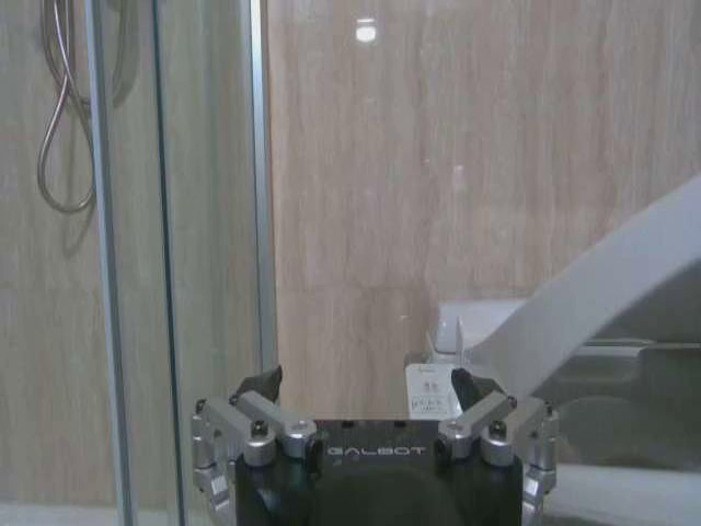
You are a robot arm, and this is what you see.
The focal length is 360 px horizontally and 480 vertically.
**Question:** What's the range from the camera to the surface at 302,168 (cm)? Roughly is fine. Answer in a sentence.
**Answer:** I'd estimate 82 centimetres.

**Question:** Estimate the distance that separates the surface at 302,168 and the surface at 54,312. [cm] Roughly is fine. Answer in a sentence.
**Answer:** It comes to 68 centimetres.

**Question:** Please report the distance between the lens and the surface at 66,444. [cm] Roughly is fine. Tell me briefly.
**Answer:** 88 centimetres from the camera.

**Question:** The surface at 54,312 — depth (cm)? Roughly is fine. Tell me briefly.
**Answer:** 88 centimetres or so.

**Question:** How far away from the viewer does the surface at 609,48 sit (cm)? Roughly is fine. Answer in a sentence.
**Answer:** That's 74 centimetres.

